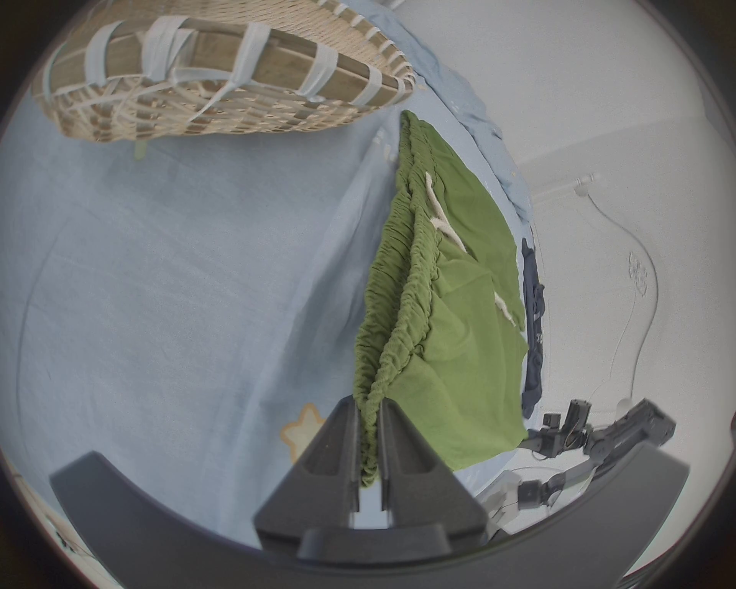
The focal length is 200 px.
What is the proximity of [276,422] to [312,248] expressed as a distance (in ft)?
0.332

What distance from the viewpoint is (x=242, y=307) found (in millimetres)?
89

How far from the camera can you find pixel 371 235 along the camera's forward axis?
14.8 centimetres

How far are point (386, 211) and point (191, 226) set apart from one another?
139 mm

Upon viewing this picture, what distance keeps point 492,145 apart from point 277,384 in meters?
0.847

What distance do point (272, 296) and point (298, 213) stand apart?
0.174 ft

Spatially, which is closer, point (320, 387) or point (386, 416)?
point (386, 416)

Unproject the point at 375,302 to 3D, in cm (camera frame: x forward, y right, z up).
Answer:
(11.2, 0.4, -0.4)

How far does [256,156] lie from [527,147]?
205.6cm

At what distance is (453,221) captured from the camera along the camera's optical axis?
19.6 cm

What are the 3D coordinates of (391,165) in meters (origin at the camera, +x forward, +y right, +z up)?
(0.174, 0.023, 0.128)

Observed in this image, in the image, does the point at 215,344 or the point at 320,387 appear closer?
the point at 215,344

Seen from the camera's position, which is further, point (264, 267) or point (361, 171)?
point (361, 171)

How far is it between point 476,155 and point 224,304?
67.8cm

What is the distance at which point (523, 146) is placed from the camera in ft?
3.692

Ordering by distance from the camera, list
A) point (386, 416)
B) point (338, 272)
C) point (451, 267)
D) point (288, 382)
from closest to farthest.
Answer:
point (386, 416), point (288, 382), point (338, 272), point (451, 267)

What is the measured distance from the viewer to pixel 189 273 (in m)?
0.075

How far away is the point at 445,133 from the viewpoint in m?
0.325

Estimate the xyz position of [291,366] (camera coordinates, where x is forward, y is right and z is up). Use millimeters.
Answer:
(100, -42, -38)

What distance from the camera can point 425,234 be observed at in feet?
0.424

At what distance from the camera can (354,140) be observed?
0.148m

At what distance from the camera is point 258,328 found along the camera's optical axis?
92mm

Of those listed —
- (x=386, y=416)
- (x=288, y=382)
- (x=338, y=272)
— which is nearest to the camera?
(x=386, y=416)
